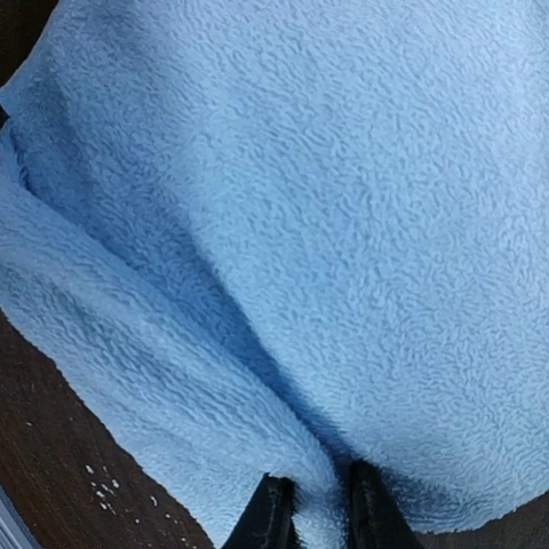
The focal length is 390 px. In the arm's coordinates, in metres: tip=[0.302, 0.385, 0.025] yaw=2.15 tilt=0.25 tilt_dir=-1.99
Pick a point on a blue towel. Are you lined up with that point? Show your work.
Blue towel: at (308, 237)
Spot straight below the gripper: (321, 480)
Error right in the image ≈ -0.002 m
Error up in the image ≈ 0.063 m
Image right, in the arm's axes = (cos(yaw), sin(yaw)) = (cos(2.15), sin(2.15)) = (-0.547, 0.837)
Image up, in the arm's axes = (-sin(yaw), cos(yaw)) = (-0.837, -0.547)
Move = error right * image right + error up * image up = -0.002 * (-0.547, 0.837) + 0.063 * (-0.837, -0.547) = (-0.052, -0.036) m
Goal = tip + move = (0.302, 0.385) + (-0.052, -0.036) = (0.250, 0.349) m
Distance to move = sqrt((-0.052)^2 + (-0.036)^2) = 0.063 m
Lined up (within 0.02 m)? 0.063 >= 0.02, so no
